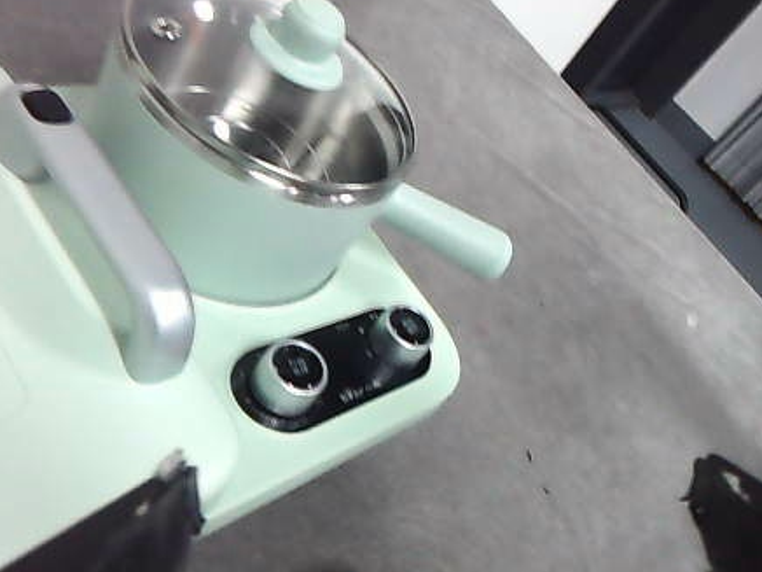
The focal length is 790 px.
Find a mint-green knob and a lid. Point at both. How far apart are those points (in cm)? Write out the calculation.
Mint-green knob: at (299, 42), depth ≈ 37.8 cm
Lid: at (249, 69), depth ≈ 38.9 cm
Difference in the image plane ≈ 2.8 cm
Depth difference = 38.9 - 37.8 = 1.1 cm
Distance = sqrt(difference in the image plane^2 + depth difference^2) = sqrt(2.8^2 + 1.1^2) = 3.0 cm
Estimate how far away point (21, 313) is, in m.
0.31
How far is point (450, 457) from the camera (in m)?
0.51
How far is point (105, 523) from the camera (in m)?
0.10
